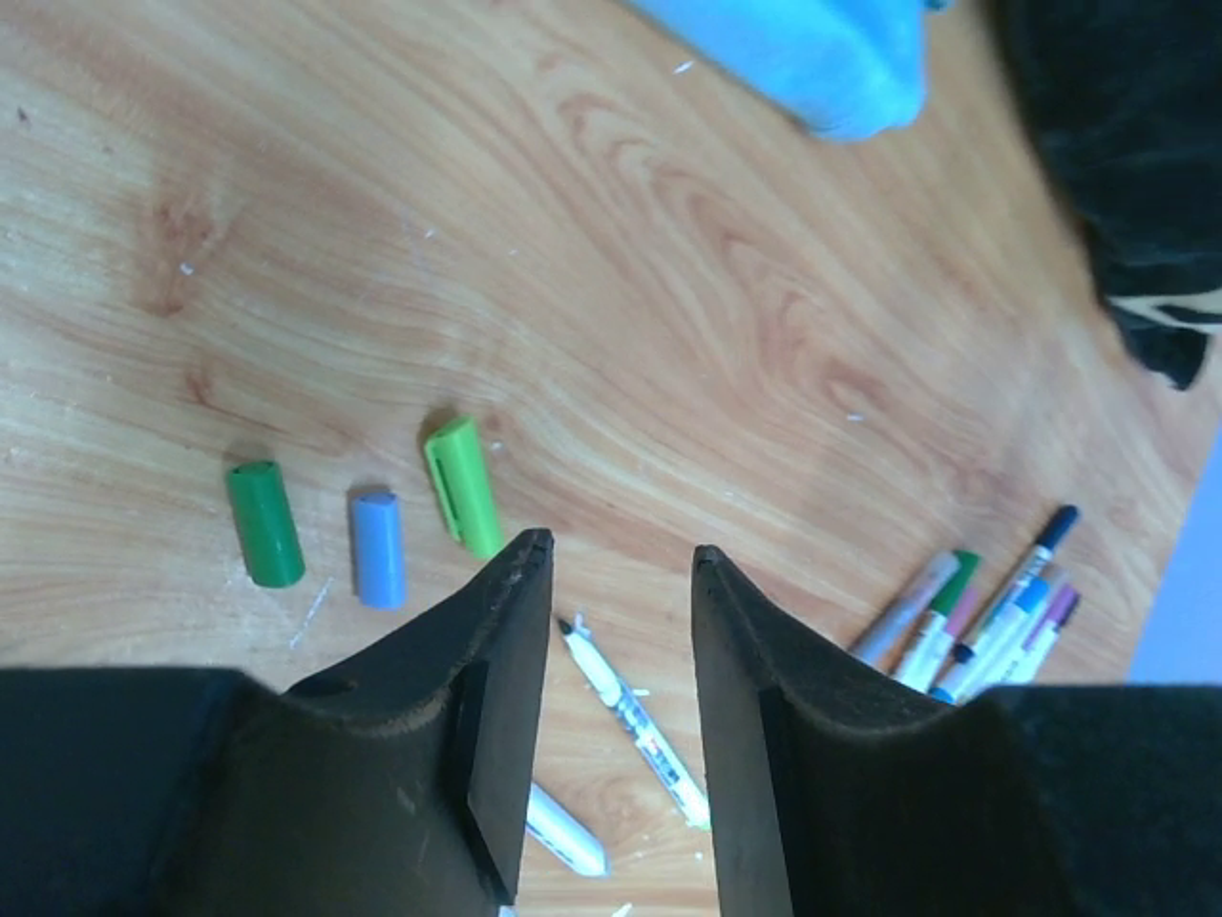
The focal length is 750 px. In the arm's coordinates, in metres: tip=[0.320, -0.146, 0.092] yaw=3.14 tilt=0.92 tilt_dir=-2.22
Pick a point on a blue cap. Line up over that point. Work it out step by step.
Blue cap: at (375, 511)
Where the gripper would land: (451, 486)
Gap right in the picture: about -0.022 m
Gap up in the picture: about -0.004 m
Picture right, in the arm's axes = (cos(yaw), sin(yaw)) = (cos(3.14), sin(3.14)) = (-1.000, 0.002)
Picture up, in the arm's axes = (-sin(yaw), cos(yaw)) = (-0.002, -1.000)
Move = gap right * picture right + gap up * picture up = -0.022 * (-1.000, 0.002) + (-0.004) * (-0.002, -1.000) = (0.022, 0.004) m
Target = tip + move = (0.320, -0.146) + (0.022, 0.004) = (0.342, -0.142) m
Length of the move = sqrt(0.022^2 + 0.004^2) = 0.022 m
Lined up already (within 0.02 m)? 0.022 >= 0.02, so no
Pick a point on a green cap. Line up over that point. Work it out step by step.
Green cap: at (451, 449)
Where the gripper would land: (451, 486)
Gap right in the picture: about 0.000 m
Gap up in the picture: about 0.011 m
Picture right, in the arm's axes = (cos(yaw), sin(yaw)) = (cos(3.14), sin(3.14)) = (-1.000, 0.002)
Picture up, in the arm's axes = (-sin(yaw), cos(yaw)) = (-0.002, -1.000)
Move = gap right * picture right + gap up * picture up = 0.000 * (-1.000, 0.002) + 0.011 * (-0.002, -1.000) = (0.000, -0.011) m
Target = tip + move = (0.320, -0.146) + (0.000, -0.011) = (0.320, -0.157) m
Length of the move = sqrt(0.000^2 + (-0.011)^2) = 0.011 m
Lined up already (within 0.02 m)? 0.011 < 0.02, so yes
